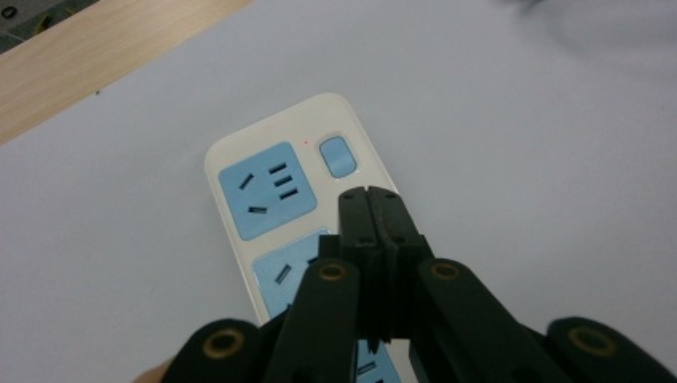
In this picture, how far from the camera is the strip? ~14.4cm.
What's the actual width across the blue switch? ~1.2cm.
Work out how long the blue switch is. ~1.7cm.
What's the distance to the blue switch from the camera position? ~14.7cm.
